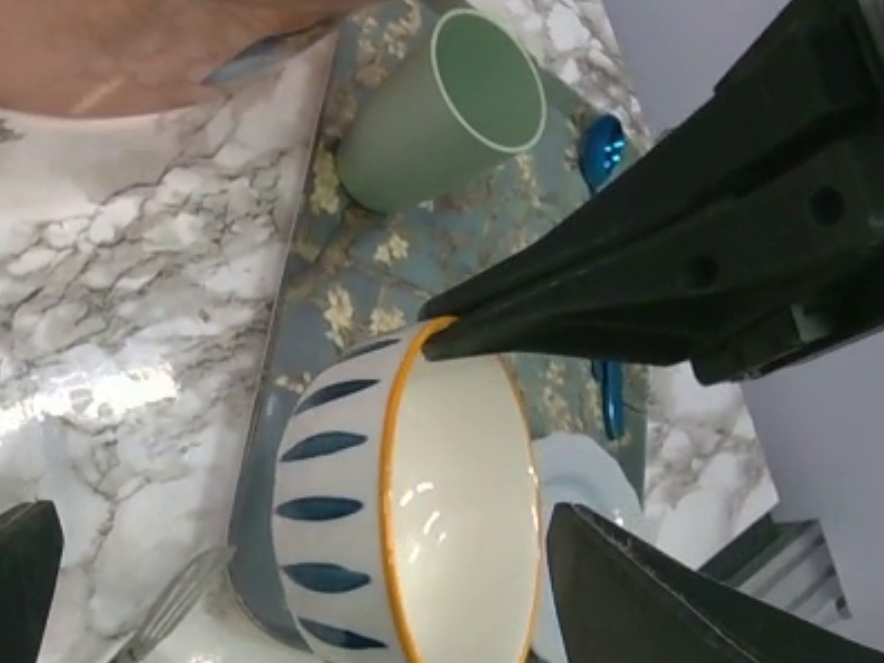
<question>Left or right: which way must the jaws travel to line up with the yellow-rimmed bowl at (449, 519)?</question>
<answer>Right</answer>
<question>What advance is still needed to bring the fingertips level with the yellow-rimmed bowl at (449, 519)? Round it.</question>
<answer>0.08 m</answer>
